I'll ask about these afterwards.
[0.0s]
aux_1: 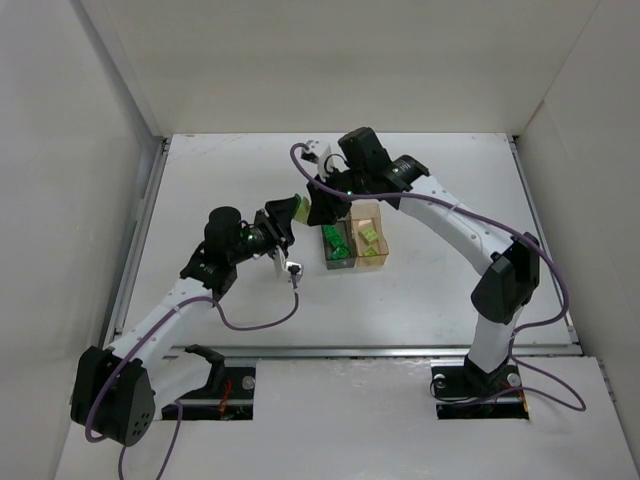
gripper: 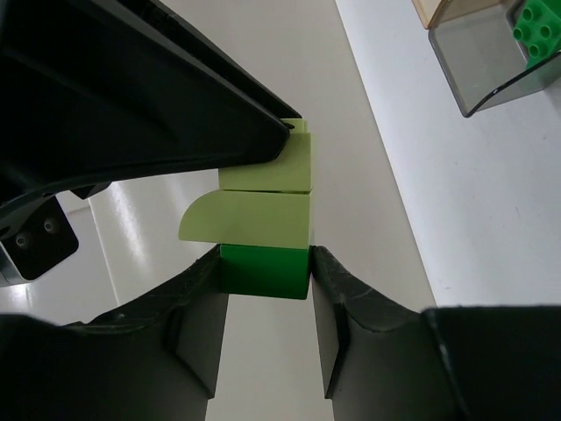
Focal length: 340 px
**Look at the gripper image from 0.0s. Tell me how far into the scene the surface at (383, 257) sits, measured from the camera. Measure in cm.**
59.6 cm.

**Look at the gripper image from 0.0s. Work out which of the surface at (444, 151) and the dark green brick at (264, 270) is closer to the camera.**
The dark green brick at (264, 270).

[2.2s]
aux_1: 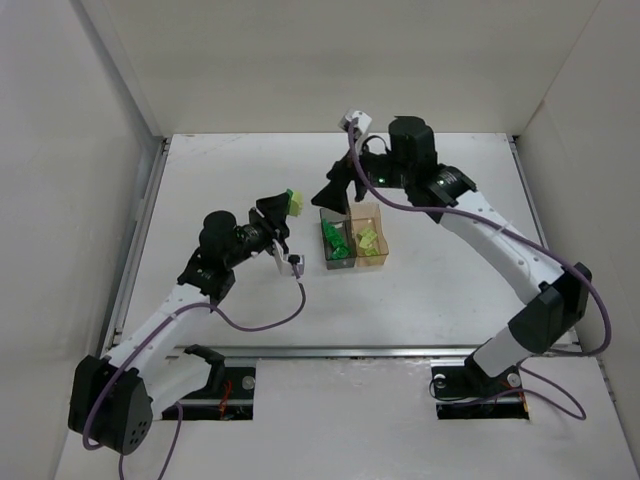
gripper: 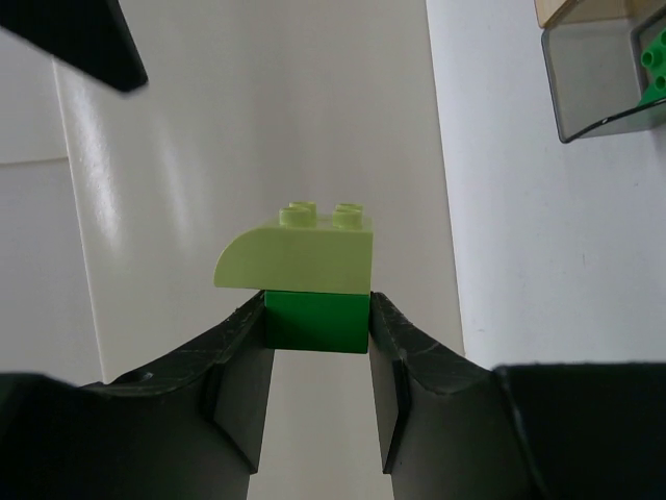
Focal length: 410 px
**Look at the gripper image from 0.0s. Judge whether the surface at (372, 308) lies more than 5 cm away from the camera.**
Yes.

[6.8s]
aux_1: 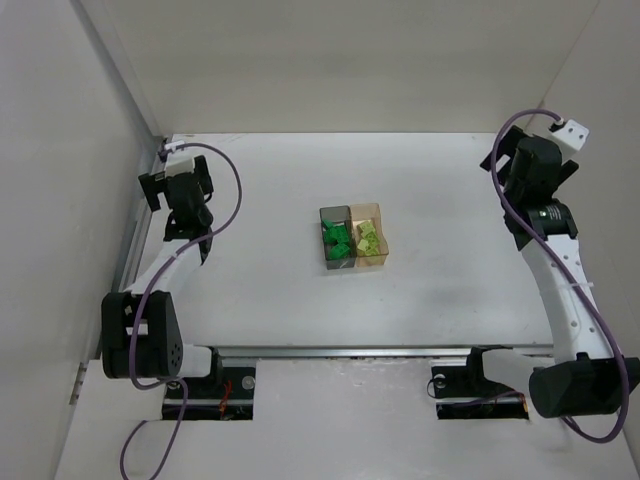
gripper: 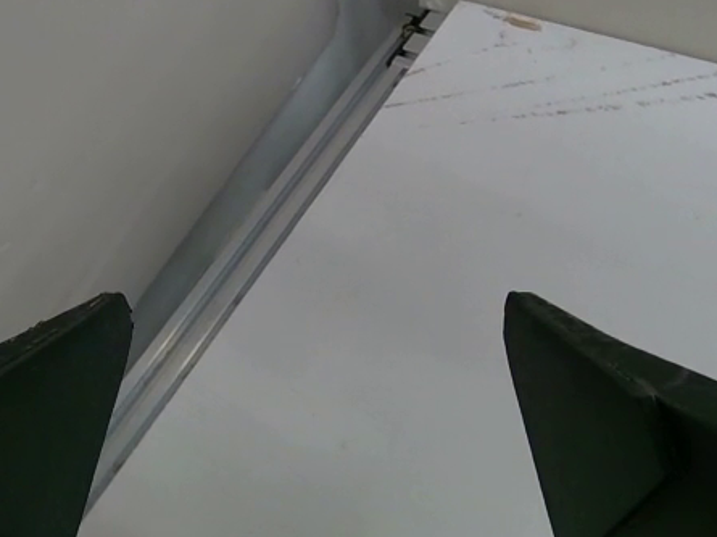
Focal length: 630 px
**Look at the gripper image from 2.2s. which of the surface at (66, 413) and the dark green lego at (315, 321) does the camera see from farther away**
The dark green lego at (315, 321).

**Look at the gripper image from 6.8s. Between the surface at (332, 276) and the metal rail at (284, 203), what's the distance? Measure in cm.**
7.0 cm.

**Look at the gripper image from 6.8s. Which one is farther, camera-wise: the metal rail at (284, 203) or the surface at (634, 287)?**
The metal rail at (284, 203).

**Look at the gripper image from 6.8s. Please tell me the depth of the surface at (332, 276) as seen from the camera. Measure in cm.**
39.4 cm.

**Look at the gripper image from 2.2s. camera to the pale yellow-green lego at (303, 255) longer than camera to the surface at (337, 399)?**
No.

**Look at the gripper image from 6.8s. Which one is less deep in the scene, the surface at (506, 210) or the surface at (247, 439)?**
The surface at (247, 439).

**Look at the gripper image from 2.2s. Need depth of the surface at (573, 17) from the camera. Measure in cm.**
26.3 cm.

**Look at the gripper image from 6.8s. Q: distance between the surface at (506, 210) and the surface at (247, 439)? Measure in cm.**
21.0 cm.

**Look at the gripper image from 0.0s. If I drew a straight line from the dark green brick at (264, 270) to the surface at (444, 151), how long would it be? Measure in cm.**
37.3 cm.

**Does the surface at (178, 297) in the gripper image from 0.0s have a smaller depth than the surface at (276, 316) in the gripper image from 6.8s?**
Yes.

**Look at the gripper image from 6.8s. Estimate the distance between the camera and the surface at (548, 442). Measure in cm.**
12.2 cm.

